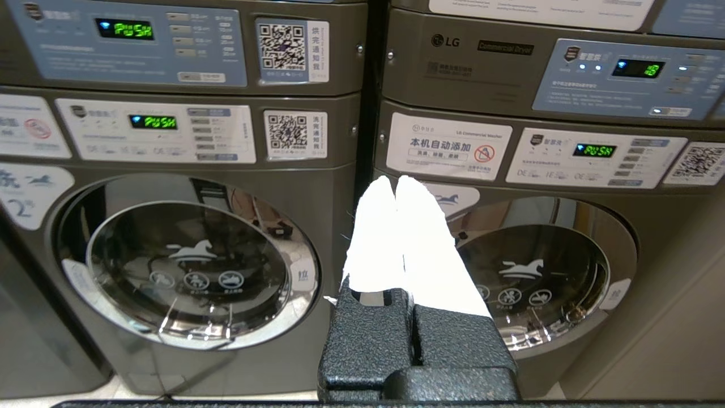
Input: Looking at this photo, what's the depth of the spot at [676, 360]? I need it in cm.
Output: I'd estimate 105.6 cm.
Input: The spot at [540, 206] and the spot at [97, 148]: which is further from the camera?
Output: The spot at [540, 206] is the farther one.
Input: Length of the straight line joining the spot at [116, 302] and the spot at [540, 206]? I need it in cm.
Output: Roughly 92.8 cm in a straight line.
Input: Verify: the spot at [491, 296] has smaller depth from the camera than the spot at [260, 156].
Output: No
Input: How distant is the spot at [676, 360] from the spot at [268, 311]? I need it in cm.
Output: I get 116.9 cm.
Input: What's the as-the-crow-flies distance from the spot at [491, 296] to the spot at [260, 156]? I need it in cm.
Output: That's roughly 59.5 cm.
